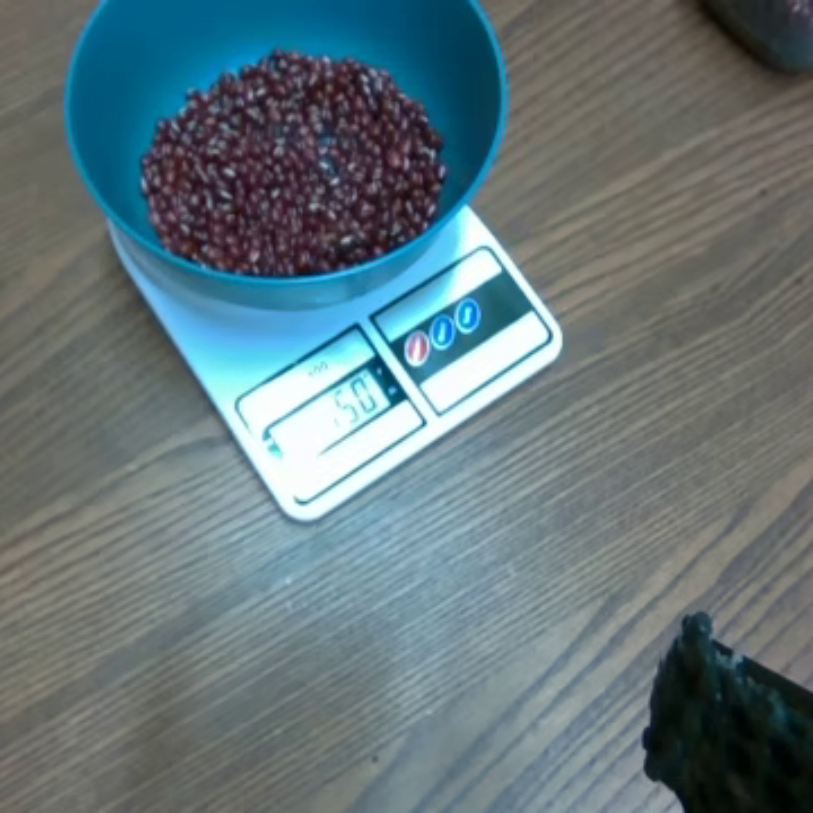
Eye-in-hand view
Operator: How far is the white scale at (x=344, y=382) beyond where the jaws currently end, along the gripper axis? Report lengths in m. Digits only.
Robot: 0.230
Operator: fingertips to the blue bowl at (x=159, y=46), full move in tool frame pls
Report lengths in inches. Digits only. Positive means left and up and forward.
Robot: (2.8, 2.9, 11.3)
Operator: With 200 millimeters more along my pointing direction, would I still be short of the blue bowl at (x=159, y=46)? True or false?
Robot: true
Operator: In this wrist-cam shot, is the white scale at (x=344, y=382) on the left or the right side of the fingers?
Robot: right
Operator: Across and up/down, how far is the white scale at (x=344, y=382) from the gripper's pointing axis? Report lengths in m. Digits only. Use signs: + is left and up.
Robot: (-0.011, -0.062)
